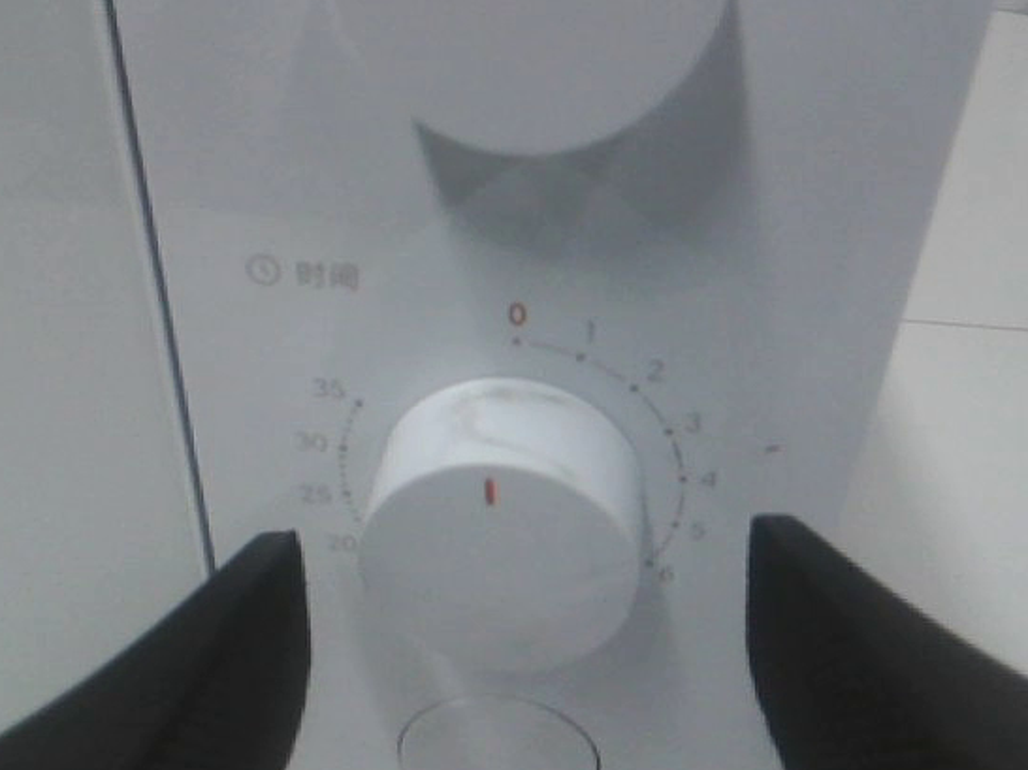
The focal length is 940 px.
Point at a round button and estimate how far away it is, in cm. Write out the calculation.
Location: (497, 753)
Endpoints: (400, 760), (599, 760)
Apparent span = 599 - 400 = 199 px
True span ≈ 3.6 cm
Depth = focal length · true span / apparent span = 940 · 3.6 / 199 = 17.0 cm
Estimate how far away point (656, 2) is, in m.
0.083
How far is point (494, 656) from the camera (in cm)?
12.8
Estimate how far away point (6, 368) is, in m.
0.132
